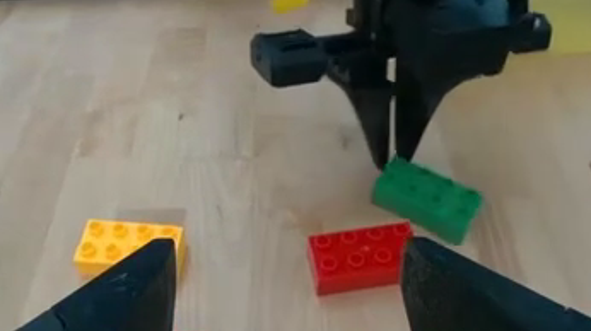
Input: Approaching the red block at pixel (356, 256) to sweep it over to the yellow block at pixel (113, 238): come at it from the left or right, in camera terms?
Output: right
Input: On a mirror-reversed display of this view, which side of the yellow block at pixel (113, 238) would the green block at pixel (421, 195) show up on, right or left?
Output: left
Input: A caption banner slides in from one edge of the photo. From which edge, top or bottom, must it come to cover the red block at pixel (356, 256) before the green block at pixel (421, 195)?
Output: bottom
Input: Scanning upward from the bottom edge of the image, which of the red block at pixel (356, 256) or the green block at pixel (421, 195) do you hit last?
Output: the green block
